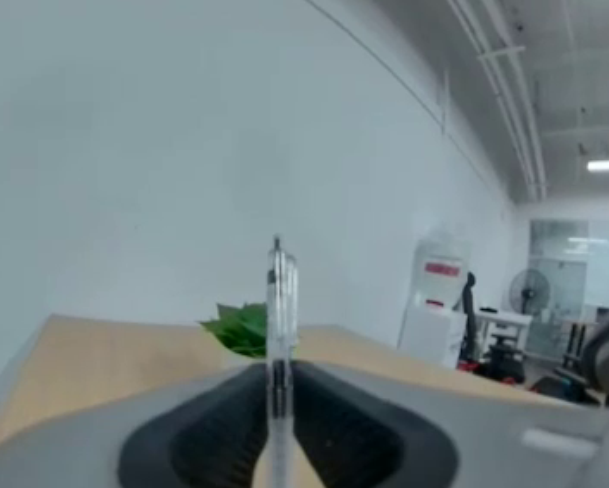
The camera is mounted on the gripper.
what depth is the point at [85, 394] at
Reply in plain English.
Measured from the camera, the point at [85, 394] is 11.0 in away.
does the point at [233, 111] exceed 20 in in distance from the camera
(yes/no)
yes
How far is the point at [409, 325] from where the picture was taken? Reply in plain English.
From the viewpoint of this photo, the point at [409, 325] is 58.6 in away.
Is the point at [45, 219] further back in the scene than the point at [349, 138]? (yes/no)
no
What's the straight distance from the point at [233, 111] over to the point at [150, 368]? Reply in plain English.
The 3D distance between the point at [233, 111] and the point at [150, 368] comes to 30.0 in.
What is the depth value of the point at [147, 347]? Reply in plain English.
The z-distance from the camera to the point at [147, 347] is 19.7 in.
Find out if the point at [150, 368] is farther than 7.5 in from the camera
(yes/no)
yes
